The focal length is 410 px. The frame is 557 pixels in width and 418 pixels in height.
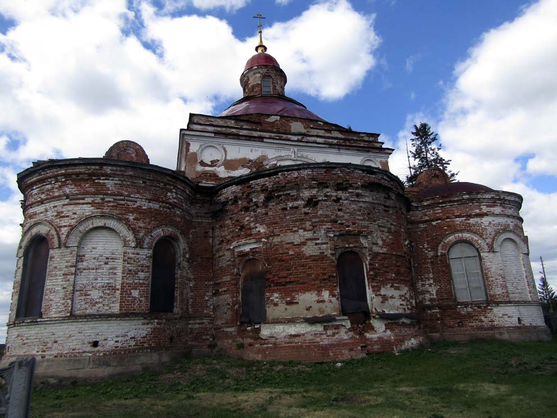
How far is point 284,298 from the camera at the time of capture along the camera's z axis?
33.1 ft

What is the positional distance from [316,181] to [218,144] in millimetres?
5858

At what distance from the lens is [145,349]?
9.85 metres

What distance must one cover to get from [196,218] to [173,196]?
47.2 inches

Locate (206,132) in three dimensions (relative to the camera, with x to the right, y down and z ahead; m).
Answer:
(-2.63, -2.82, 15.26)

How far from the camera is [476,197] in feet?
47.2

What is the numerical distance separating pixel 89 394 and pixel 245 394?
319 cm

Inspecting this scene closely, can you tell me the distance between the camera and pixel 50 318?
31.1 ft

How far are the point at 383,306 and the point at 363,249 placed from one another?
58.6 inches

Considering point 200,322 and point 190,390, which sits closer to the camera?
point 190,390

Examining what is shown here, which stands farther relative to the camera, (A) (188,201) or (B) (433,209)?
(B) (433,209)

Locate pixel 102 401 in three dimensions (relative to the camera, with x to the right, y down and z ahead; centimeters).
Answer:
(-317, 348, 748)

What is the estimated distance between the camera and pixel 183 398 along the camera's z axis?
7426 millimetres

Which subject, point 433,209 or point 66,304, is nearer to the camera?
point 66,304

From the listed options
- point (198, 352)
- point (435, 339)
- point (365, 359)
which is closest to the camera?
point (365, 359)

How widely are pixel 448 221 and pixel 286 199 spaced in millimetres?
6849

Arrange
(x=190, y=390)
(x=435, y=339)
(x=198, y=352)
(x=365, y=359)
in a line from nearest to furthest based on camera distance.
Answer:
(x=190, y=390) → (x=365, y=359) → (x=198, y=352) → (x=435, y=339)

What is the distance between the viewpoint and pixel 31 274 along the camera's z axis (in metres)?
10.6

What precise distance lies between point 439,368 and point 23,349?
931 centimetres

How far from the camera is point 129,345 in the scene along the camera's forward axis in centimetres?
966

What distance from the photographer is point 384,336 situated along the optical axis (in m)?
9.99

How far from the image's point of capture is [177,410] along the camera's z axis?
6.65 meters

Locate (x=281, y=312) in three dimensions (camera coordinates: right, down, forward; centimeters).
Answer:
(7, 250, 1005)
